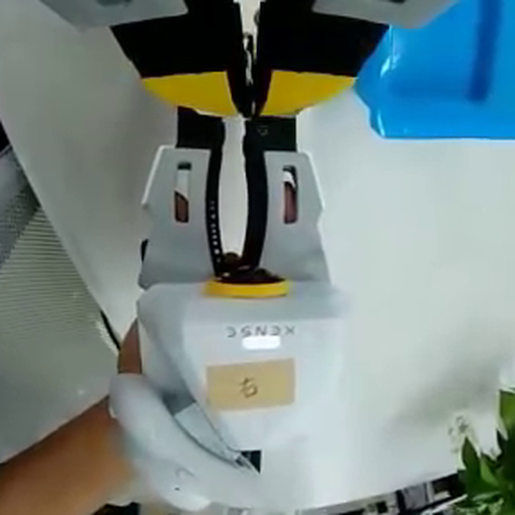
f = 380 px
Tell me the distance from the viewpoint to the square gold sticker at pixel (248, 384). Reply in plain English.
10.4 cm, roughly.

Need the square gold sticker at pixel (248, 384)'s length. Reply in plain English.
It measures roughly 2.5 cm.

